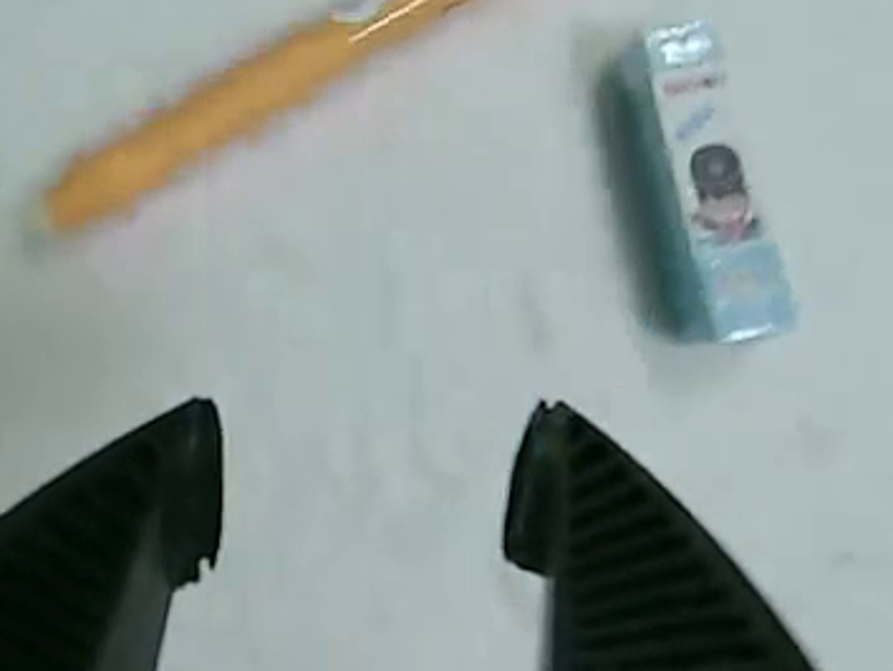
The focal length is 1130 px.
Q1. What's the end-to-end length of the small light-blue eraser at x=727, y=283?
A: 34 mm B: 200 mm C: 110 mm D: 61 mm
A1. D

